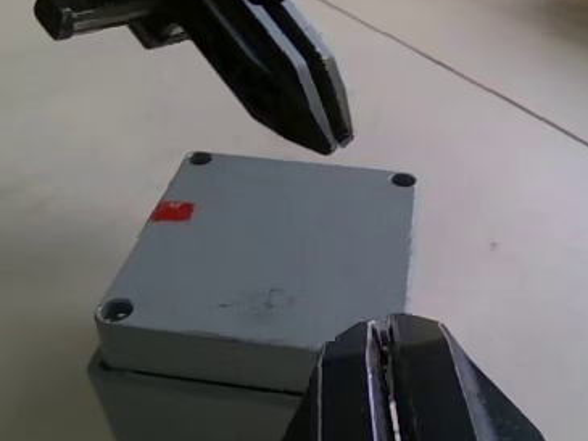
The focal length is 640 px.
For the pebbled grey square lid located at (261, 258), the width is 0.07 metres.
